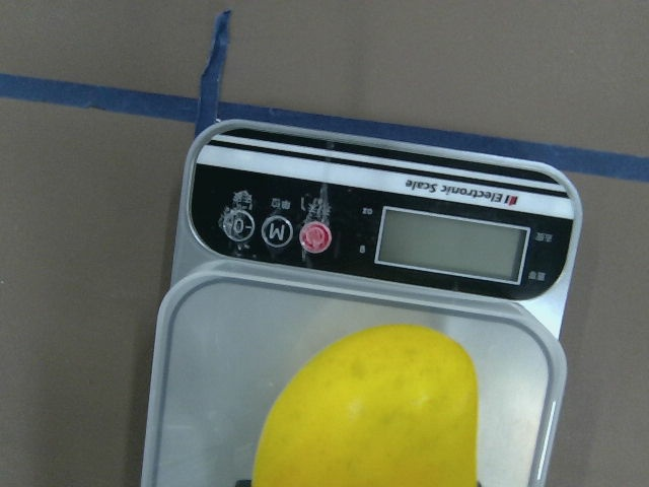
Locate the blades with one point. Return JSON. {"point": null}
Find the display. Give the pixel, then the depth in cm. Return JSON. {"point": [451, 247], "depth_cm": 17.6}
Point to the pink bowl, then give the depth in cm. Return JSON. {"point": null, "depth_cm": null}
